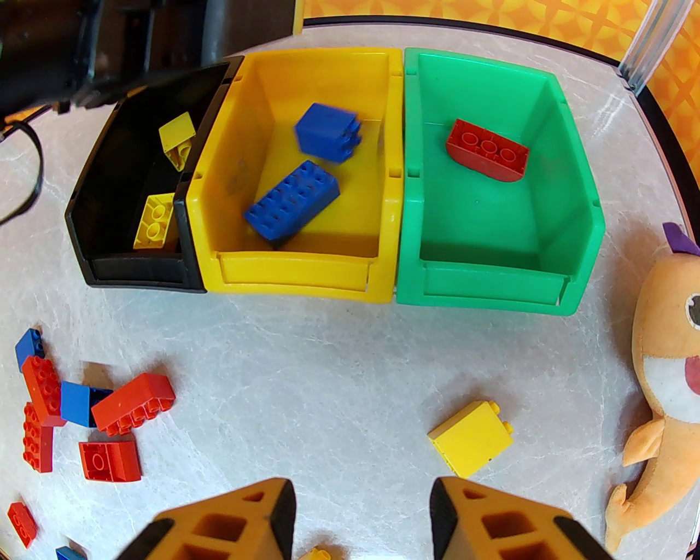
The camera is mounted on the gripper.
<question>If a cover slid in from the right edge of the image, would the blue lego located at (326, 131) be hidden after or before the long red lego located at (112, 461)?
1) after 2) before</question>
<answer>2</answer>
<question>If I want a cropped picture showing the blue lego located at (326, 131) without the long red lego located at (112, 461), should I cut from the left or right side?
1) left 2) right</question>
<answer>1</answer>
